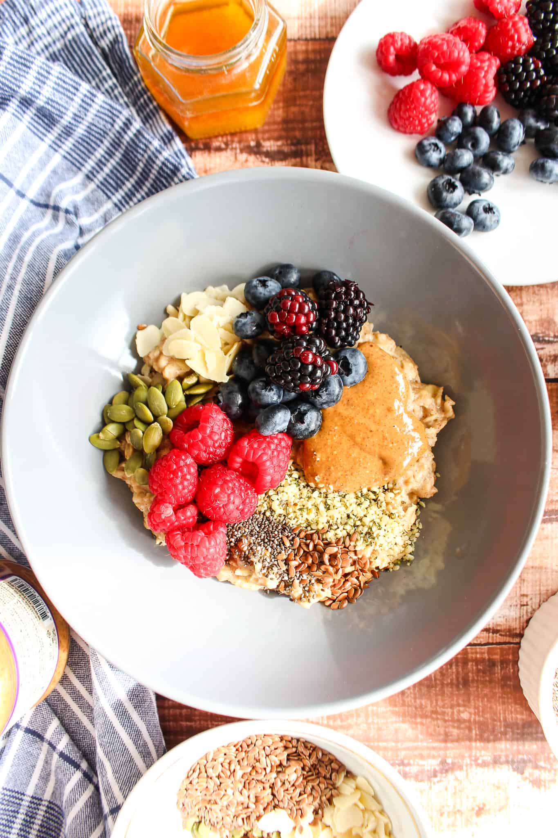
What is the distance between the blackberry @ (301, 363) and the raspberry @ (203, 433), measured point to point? 4.7 cm
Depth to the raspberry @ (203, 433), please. 33.1 cm
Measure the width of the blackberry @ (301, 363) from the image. 2.0 cm
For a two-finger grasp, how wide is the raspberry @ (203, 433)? 2.1 cm
